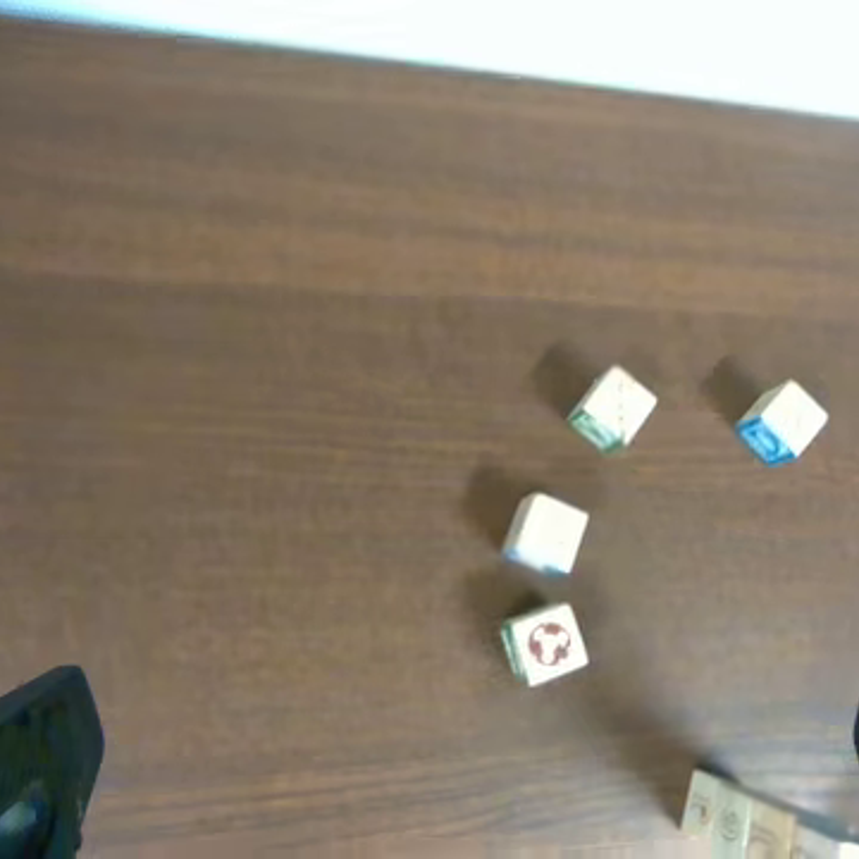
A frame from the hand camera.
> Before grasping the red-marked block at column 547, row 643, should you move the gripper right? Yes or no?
yes
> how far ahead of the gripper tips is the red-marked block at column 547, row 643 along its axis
about 0.215 metres
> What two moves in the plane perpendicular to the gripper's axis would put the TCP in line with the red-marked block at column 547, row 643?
right 0.031 metres, down 0.179 metres
